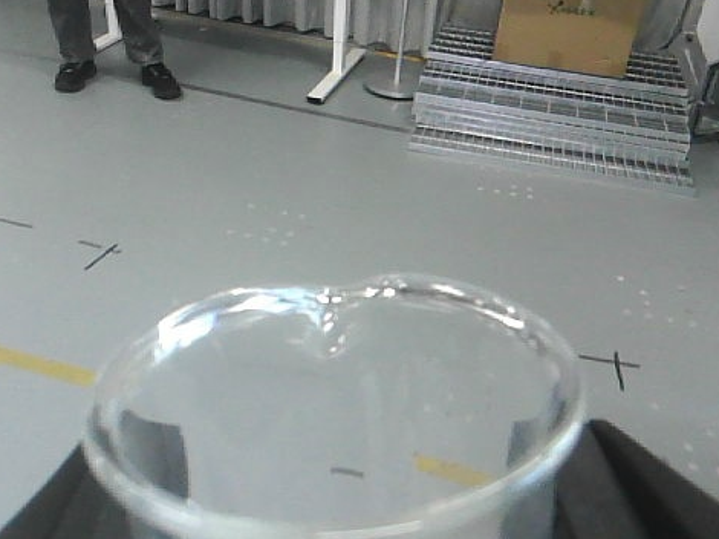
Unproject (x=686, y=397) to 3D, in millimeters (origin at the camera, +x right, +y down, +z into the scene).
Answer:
(730, 286, 1710)

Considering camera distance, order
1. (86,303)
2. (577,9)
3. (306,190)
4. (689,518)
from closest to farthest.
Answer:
(689,518), (86,303), (306,190), (577,9)

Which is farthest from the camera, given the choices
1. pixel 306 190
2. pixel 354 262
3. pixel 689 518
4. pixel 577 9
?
pixel 577 9

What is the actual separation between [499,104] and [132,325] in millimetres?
1660

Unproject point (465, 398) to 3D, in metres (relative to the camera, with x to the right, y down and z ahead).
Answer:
(0.019, 0.023, 0.136)

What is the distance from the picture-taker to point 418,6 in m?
3.460

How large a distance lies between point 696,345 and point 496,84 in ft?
4.566

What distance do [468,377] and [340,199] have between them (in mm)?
2230

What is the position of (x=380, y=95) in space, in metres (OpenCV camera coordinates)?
(0.085, -0.716, 3.116)

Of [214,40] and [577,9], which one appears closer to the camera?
[577,9]

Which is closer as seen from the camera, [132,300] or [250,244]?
[132,300]

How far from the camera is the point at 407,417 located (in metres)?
0.153

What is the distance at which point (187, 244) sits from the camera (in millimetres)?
2070

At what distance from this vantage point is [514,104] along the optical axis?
9.292ft

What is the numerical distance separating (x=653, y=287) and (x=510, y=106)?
102.0cm

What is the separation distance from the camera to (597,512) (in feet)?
0.346

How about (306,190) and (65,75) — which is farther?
(65,75)

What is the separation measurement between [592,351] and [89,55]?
7.233ft

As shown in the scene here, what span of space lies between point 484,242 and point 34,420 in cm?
129.4

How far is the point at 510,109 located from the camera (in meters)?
2.761

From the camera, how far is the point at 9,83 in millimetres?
2919

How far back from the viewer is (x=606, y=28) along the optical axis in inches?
109.39

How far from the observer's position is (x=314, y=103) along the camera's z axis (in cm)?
300.1
